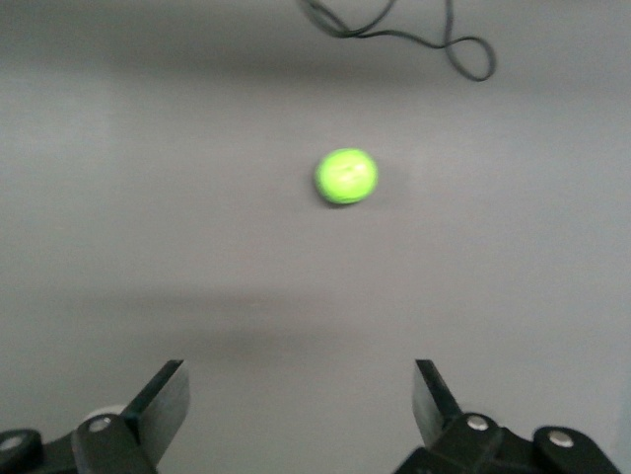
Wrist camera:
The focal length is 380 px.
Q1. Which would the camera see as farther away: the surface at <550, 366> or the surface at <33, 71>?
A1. surface at <550, 366>

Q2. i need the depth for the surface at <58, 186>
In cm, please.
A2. 52.2

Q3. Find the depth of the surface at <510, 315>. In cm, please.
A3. 56.9

